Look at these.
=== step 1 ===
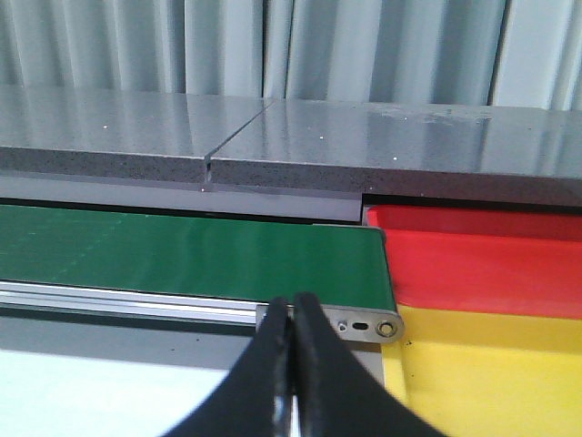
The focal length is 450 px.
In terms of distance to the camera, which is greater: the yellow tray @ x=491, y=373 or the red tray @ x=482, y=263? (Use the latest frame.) red tray
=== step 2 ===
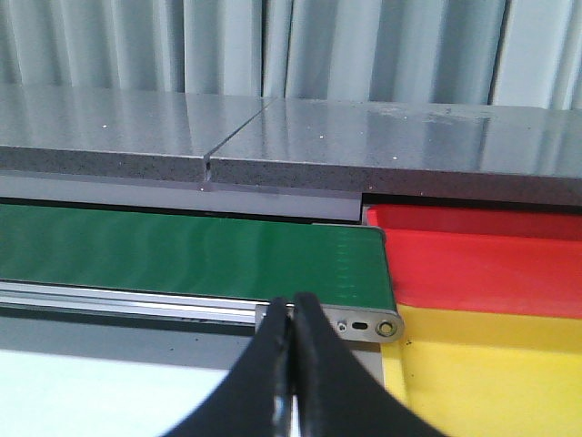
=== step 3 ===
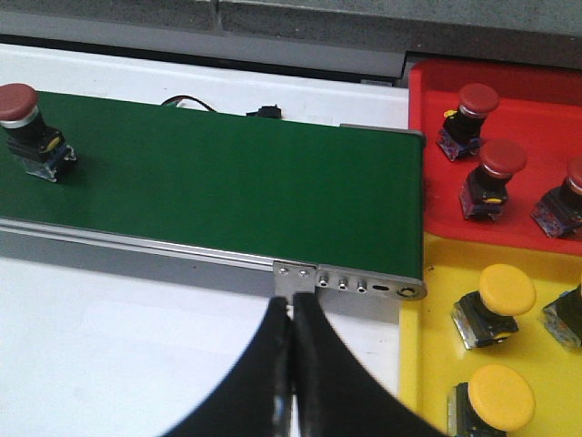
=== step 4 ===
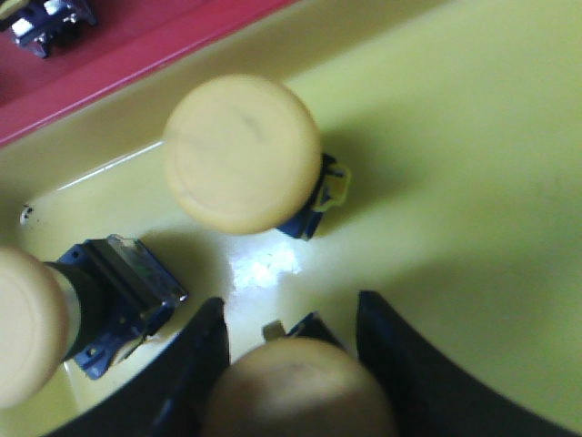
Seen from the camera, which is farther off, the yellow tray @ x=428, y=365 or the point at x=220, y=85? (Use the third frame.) point at x=220, y=85
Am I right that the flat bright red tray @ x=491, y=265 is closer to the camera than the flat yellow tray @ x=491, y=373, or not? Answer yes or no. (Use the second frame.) no
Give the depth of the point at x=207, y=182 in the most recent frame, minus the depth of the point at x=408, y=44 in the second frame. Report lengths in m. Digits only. -1.090
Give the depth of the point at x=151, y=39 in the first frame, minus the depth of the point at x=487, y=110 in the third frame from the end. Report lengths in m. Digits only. 0.187
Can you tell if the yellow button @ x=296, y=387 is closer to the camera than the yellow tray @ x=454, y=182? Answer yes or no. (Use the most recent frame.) yes
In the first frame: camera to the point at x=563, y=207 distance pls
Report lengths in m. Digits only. 0.607
